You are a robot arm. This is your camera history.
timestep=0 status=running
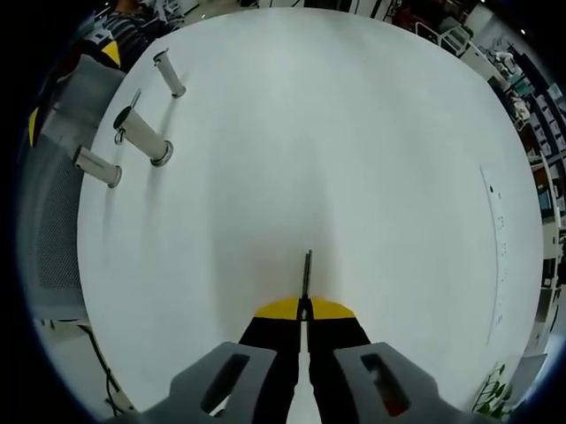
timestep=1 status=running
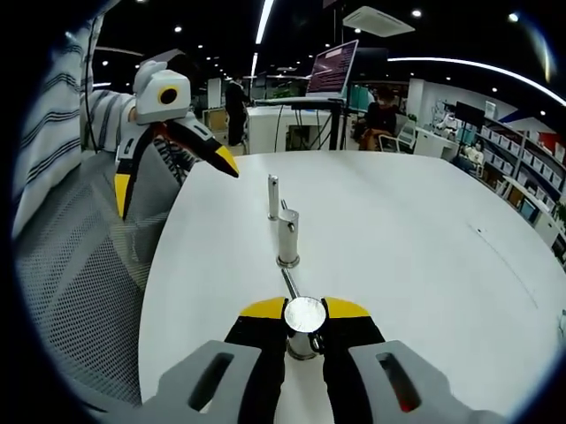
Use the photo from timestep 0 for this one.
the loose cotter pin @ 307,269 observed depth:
125 mm.
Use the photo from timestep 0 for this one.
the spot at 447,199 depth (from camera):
146 mm.
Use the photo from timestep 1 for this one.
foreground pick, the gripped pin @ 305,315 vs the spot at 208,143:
The gripped pin @ 305,315.
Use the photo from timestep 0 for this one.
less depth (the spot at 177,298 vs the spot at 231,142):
The spot at 177,298.
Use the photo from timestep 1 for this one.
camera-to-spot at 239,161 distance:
478 mm.
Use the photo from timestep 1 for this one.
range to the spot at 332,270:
200 mm.
